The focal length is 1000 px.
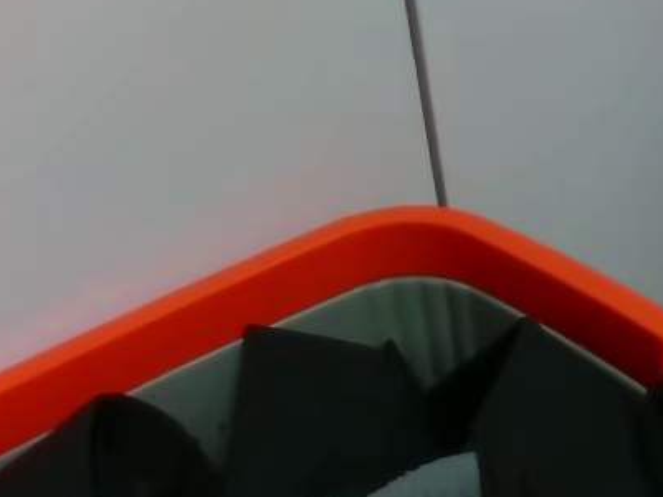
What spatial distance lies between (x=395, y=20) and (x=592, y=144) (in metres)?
0.110

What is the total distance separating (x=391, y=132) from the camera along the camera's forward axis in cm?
33.9

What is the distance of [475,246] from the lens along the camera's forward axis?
0.317 m

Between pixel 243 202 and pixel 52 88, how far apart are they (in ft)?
0.241

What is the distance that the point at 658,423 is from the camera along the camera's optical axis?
0.260 meters

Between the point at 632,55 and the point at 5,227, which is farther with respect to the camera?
the point at 632,55

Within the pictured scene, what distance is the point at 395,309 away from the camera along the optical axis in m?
0.337

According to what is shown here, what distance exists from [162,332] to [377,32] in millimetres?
115

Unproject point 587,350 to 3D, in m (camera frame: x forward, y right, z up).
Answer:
(0.288, 0.073, -0.029)

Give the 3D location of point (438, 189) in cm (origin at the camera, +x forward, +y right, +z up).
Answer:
(35.8, 3.8, 2.1)

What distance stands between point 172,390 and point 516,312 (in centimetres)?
10.8

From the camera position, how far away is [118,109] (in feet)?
0.934

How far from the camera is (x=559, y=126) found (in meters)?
0.374

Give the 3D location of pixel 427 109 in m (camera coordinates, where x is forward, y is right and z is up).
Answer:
(0.342, 0.033, 0.047)

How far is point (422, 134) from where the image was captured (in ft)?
1.133

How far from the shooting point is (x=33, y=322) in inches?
11.91

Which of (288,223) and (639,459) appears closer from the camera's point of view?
(639,459)

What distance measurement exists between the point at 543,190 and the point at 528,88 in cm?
4.6

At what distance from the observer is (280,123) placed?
314 mm

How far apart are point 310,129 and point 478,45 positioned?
6.7 centimetres
